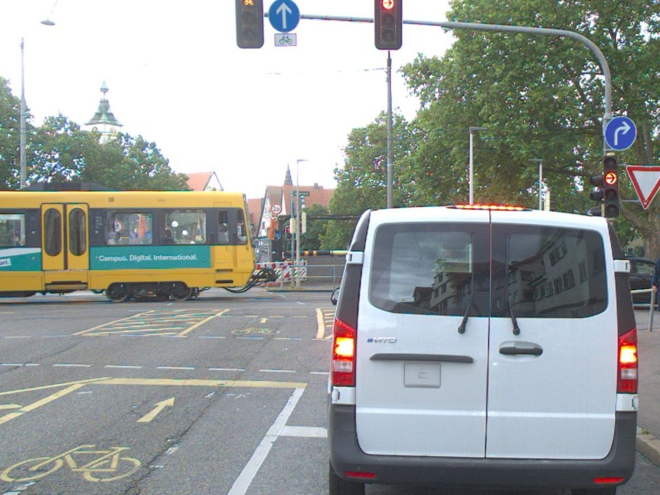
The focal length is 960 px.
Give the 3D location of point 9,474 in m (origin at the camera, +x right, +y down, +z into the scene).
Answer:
(-2.30, 1.56, 7.19)

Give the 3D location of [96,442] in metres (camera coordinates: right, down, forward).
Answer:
(-1.99, 1.60, 8.47)

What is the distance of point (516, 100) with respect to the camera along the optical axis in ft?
150

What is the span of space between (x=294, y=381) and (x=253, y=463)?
486 centimetres

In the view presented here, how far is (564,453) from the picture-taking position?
5.34 meters

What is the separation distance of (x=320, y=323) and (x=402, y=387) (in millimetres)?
16336

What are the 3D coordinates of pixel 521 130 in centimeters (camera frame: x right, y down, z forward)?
(834, -487, 4151)

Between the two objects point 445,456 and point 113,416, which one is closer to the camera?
point 445,456

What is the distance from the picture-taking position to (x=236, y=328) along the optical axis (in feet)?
66.6

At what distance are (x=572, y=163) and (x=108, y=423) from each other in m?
41.6

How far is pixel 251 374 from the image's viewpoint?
12931 mm

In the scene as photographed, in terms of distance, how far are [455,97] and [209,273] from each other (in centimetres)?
1689

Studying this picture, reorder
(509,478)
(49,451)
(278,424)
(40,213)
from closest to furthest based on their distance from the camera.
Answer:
(509,478) → (49,451) → (278,424) → (40,213)

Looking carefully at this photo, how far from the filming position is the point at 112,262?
1250 inches

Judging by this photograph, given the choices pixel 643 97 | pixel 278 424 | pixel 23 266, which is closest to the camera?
pixel 278 424

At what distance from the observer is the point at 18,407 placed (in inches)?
403

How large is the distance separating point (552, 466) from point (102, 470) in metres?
3.64

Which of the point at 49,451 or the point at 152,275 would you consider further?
the point at 152,275

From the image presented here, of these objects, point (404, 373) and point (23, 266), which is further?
point (23, 266)

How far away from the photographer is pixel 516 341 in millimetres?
5342

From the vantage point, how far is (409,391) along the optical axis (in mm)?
5354

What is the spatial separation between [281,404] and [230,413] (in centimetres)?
69

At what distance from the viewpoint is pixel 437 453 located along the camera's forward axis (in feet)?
17.7
